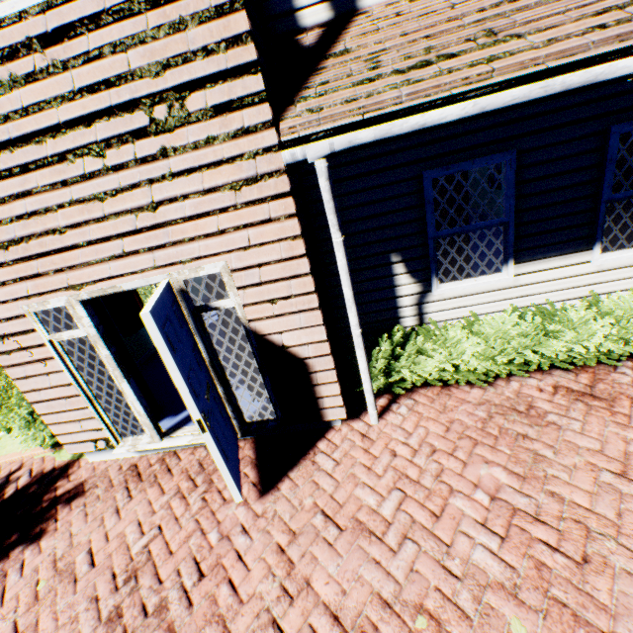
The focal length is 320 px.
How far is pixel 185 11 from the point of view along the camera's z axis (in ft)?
7.85

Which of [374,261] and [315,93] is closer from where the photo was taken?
[315,93]

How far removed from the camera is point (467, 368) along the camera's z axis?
416 centimetres

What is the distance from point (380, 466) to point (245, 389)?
250cm

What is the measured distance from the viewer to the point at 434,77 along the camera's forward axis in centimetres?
252

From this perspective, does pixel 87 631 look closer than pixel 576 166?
Yes

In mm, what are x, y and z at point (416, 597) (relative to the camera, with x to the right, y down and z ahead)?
(763, 2139, 2406)

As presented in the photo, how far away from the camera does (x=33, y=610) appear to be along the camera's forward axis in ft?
10.1

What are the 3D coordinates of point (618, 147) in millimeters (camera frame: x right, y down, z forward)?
(3720, -2076, 3896)

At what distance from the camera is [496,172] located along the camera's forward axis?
1017cm

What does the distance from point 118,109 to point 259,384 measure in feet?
10.9

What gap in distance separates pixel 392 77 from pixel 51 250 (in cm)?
369

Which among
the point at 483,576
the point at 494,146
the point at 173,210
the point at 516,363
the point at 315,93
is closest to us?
the point at 483,576

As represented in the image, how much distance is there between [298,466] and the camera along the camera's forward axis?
3770 millimetres

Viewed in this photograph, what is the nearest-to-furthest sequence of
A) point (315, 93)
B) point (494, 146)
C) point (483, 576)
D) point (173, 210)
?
1. point (483, 576)
2. point (315, 93)
3. point (173, 210)
4. point (494, 146)

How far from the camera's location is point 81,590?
123 inches

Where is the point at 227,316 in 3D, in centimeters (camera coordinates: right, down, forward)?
(-111, 1, 395)

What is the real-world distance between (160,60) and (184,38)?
0.26 meters

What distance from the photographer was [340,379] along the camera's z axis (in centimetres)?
413

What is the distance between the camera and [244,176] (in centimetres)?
287

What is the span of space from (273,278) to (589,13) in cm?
331

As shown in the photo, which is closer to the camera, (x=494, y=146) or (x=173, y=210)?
(x=173, y=210)

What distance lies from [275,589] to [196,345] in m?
2.40
